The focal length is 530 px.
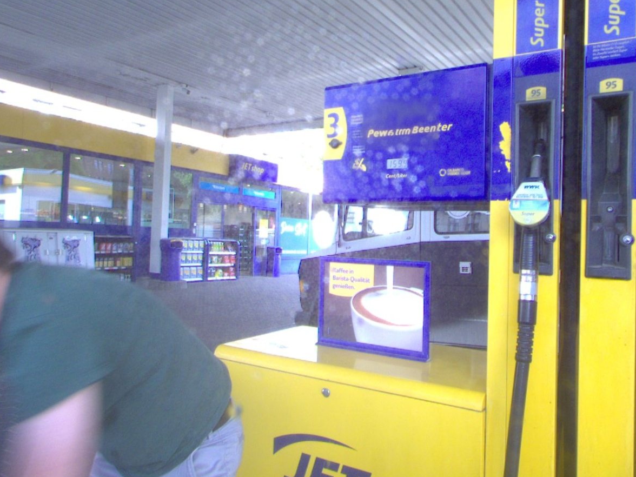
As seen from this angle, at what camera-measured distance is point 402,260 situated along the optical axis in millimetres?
5682

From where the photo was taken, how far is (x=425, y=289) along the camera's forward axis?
5.59 m

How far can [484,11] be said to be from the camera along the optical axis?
3.81 ft

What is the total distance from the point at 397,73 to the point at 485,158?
0.33 meters

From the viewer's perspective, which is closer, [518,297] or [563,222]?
[563,222]

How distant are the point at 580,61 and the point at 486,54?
262 mm

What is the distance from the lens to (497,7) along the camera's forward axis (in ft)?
3.83

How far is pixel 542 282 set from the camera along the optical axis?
494 cm

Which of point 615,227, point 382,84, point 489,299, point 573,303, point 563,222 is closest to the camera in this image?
point 615,227

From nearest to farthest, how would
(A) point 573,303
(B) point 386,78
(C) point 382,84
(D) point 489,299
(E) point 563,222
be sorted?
(E) point 563,222
(C) point 382,84
(B) point 386,78
(A) point 573,303
(D) point 489,299

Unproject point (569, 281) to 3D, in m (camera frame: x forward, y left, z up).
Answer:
(4.78, -2.30, -0.37)

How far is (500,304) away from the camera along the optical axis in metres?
5.18

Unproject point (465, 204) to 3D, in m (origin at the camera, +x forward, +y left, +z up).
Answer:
(1.45, -0.42, 0.09)

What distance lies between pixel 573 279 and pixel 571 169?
3889 mm

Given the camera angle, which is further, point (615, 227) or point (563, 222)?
point (563, 222)

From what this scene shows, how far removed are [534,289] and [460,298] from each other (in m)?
0.71

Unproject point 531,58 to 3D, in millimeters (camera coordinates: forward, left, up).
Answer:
(1142, -475, 377)

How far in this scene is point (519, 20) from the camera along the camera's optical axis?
1161 mm

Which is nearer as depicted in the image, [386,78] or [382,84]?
[382,84]

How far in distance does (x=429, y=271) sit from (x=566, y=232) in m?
4.37

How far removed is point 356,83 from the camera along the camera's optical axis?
4.64ft

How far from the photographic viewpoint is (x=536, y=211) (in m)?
1.35

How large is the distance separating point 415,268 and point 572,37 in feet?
14.7
